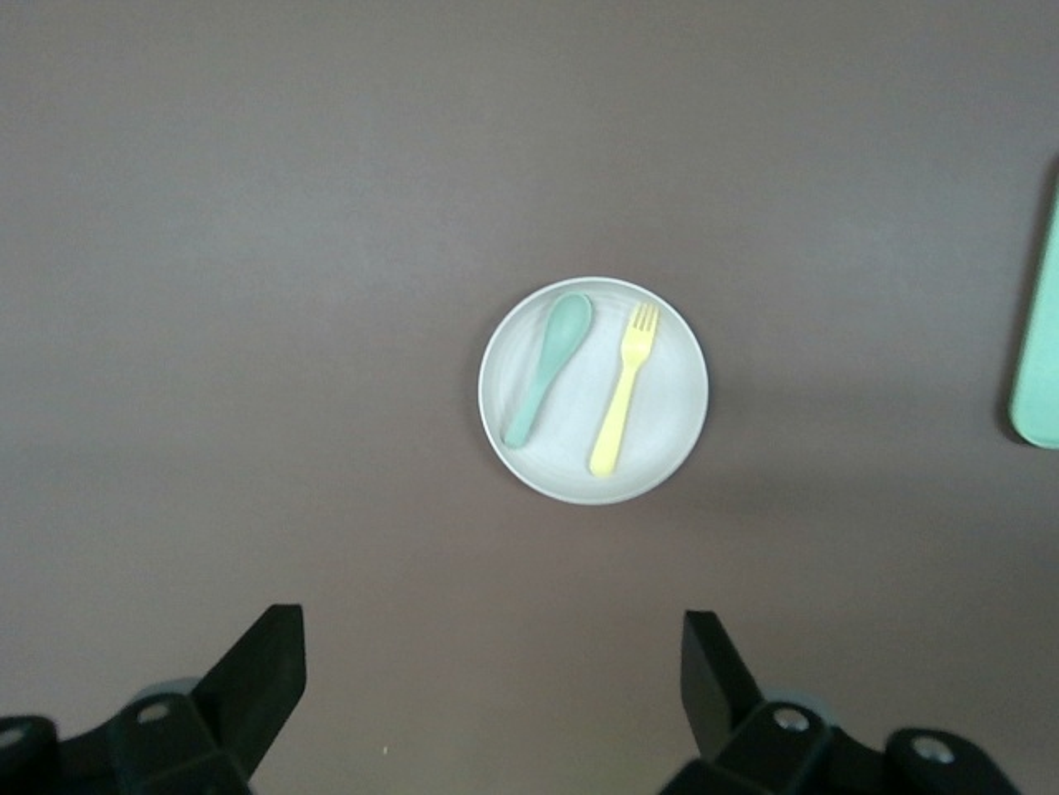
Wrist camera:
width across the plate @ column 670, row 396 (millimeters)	203
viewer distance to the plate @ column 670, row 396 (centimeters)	57.7
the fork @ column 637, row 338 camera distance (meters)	0.567
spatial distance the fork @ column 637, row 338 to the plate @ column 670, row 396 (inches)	2.4
